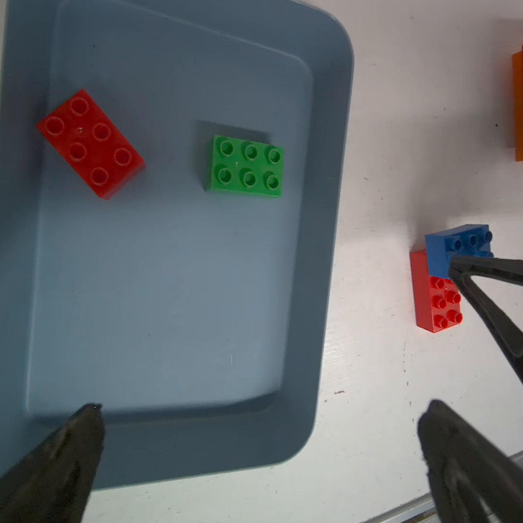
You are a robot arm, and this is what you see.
**Counting pixel columns from the left edge, does the loose red brick located at (89,142) come after the middle column?
A: no
B: yes**
A

**If a tool sweeps the loose red brick located at (89,142) leftward in the camera image, does the loose red brick located at (89,142) get closer to the green brick located at (246,166)?
A: yes
B: no**
B

**To push the grey-blue tray located at (159,301) off the nearer of the photo's left and right edges, which side of it do I poke, right or left?
A: right
B: left**
A

